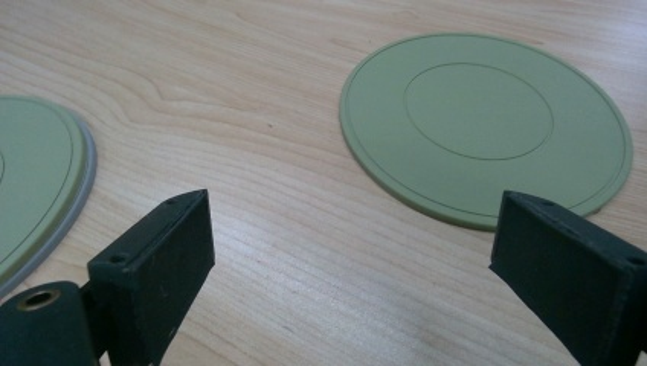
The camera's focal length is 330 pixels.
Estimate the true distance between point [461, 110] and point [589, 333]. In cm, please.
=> 14.9
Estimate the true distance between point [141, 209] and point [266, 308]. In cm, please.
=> 8.6
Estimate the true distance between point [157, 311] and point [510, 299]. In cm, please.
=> 13.3
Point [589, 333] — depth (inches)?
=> 2.6
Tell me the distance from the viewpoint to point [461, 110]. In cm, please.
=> 19.4
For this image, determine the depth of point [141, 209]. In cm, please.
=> 17.0
